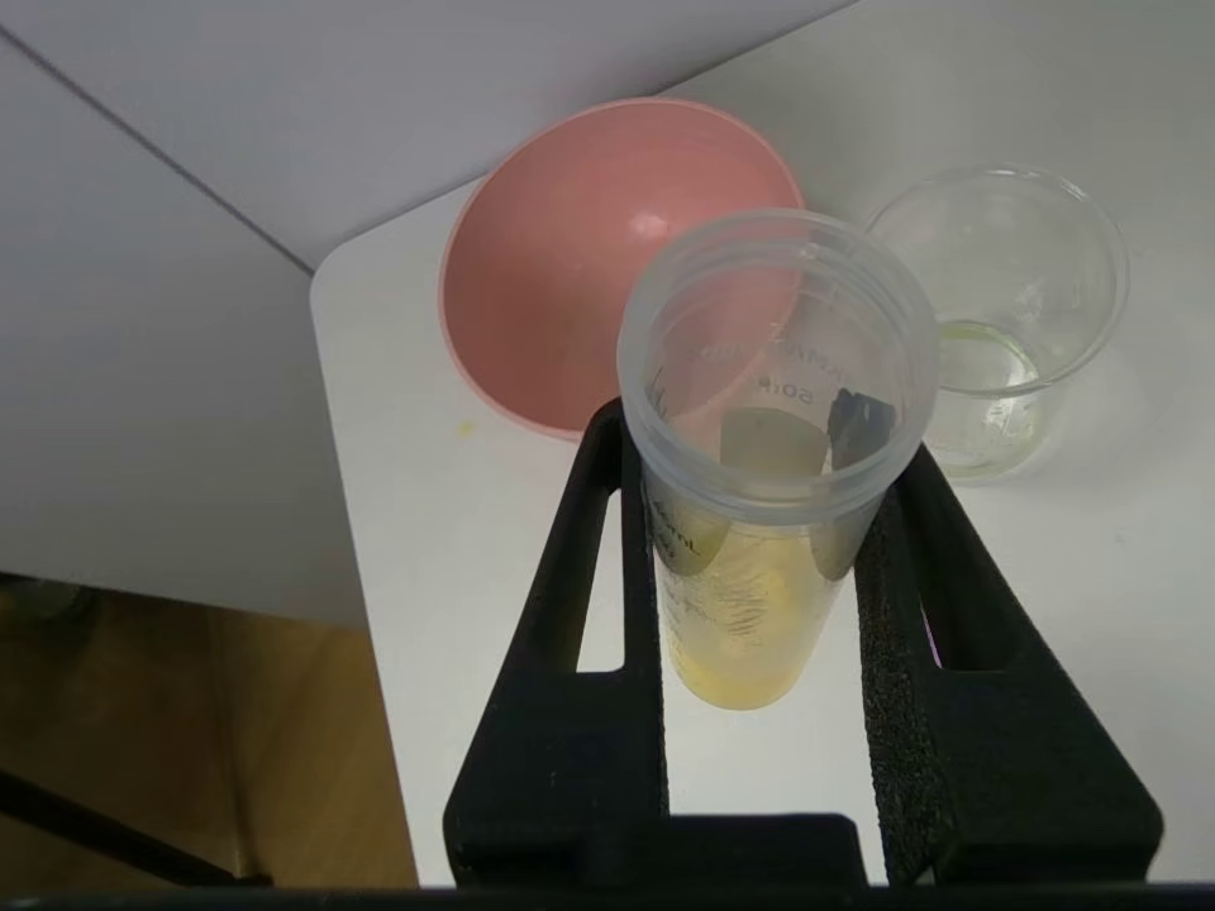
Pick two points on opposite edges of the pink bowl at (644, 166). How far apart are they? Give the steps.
Real span ≈ 14.6 cm
Edges: (465, 377), (722, 111)
Span in pixels = √((722 − 465)² + (377 − 111)²) = 370 px
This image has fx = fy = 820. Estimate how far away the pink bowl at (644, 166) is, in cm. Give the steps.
Depth = focal length × real span ÷ span in pixels = 820 × 14.6 ÷ 370 = 32.4 cm
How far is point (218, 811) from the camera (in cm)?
117.0
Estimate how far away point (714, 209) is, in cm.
35.9
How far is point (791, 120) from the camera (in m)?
0.40
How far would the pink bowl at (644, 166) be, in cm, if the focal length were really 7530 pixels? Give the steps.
Depth = focal length × real span ÷ span in pixels = 7530 × 14.6 ÷ 370 = 297.1 cm
